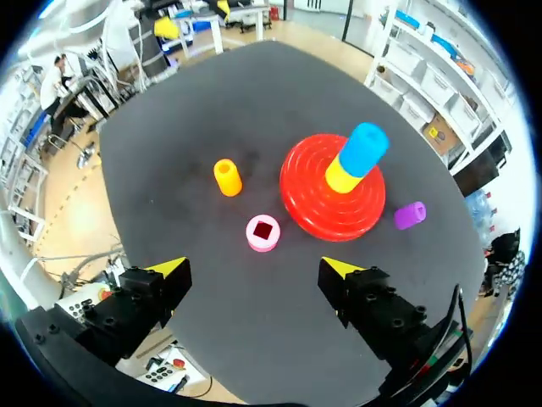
Relative to the camera, the point at 340,181 sits at a depth of 0.210 m.
Judging by eye, the point at 342,54 is 1.772 m from the camera.
The estimated distance from the point at 318,245 to the point at 340,181 is 0.091 m.
The range offset of the point at 168,158 beyond the point at 246,348 is 0.107 m.
